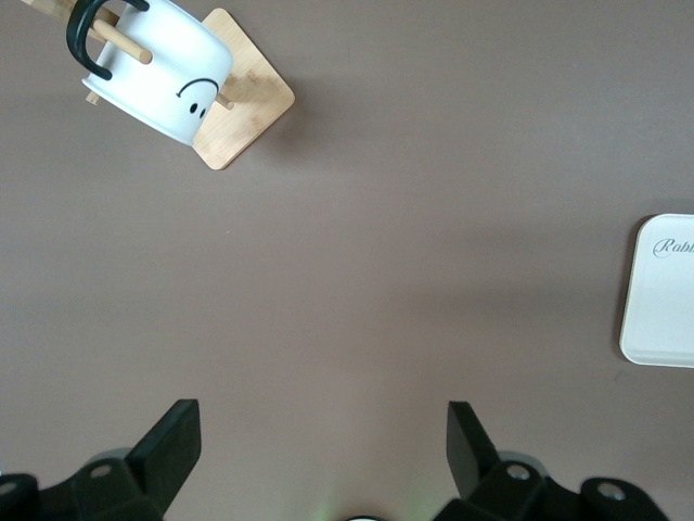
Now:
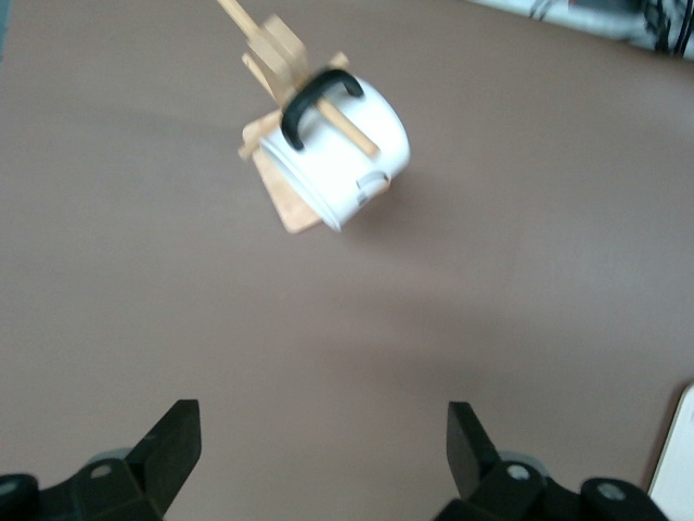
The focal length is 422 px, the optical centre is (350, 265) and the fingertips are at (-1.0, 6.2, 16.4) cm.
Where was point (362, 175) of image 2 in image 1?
[181, 87]
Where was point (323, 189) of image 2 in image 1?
[152, 114]
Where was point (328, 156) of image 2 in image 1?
[135, 78]
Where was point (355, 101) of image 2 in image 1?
[142, 15]
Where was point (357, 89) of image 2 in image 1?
[141, 3]
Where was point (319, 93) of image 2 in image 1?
[91, 16]
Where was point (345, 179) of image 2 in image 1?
[166, 97]
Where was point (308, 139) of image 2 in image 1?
[113, 66]
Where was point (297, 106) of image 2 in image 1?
[76, 35]
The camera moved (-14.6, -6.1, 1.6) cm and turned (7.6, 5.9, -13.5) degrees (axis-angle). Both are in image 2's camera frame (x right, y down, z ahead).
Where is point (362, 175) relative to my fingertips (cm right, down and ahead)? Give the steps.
In image 1: (181, 87)
Lens distortion: small
Corrected for the turn = (181, 87) rotated by (-7.6, -5.9, 13.5) degrees = (179, 105)
Shift in x = 179 - 362 = -183 px
Pixels from centre = 179 - 350 = -171 px
Depth = (focal length * move right - pixels from centre * move ahead) / shift = (422 * (-14.6) - (-171) * 1.6) / (-183) = (-6161.2 - (-273.6)) / (-183) = -5887.6 / (-183) = 32.2 cm
Right of the camera = (x - centre x) * depth / focal length = (362 - 350) * 32.2 / 422 = 0.9 cm
Down from the camera = (y - centre y) * depth / focal length = (175 - 265) * 32.2 / 422 = -6.9 cm
Offset = (right, down, depth) - fingertips = (0.9, -6.9, 32.2) - (-1.0, 6.2, 16.4) = (1.9, -13.1, 15.8) cm
Would closing now pinch that exact spot? no
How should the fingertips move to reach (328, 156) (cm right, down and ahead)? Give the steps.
In image 1: (135, 78)
Lens distortion: small
Corrected for the turn = (135, 78) rotated by (-7.6, -5.9, 13.5) degrees = (136, 84)
Shift in x = 136 - 328 = -192 px
Pixels from centre = 136 - 350 = -214 px
Depth = (focal length * move right - pixels from centre * move ahead) / shift = (422 * (-14.6) - (-214) * 1.6) / (-192) = (-6161.2 - (-342.4)) / (-192) = -5818.8 / (-192) = 30.3 cm
Right of the camera = (x - centre x) * depth / focal length = (328 - 350) * 30.3 / 422 = -1.6 cm
Down from the camera = (y - centre y) * depth / focal length = (156 - 265) * 30.3 / 422 = -7.8 cm
Offset = (right, down, depth) - fingertips = (-1.6, -7.8, 30.3) - (-1.0, 6.2, 16.4) = (-0.6, -14.0, 13.9) cm
Would closing now pinch that exact spot? no
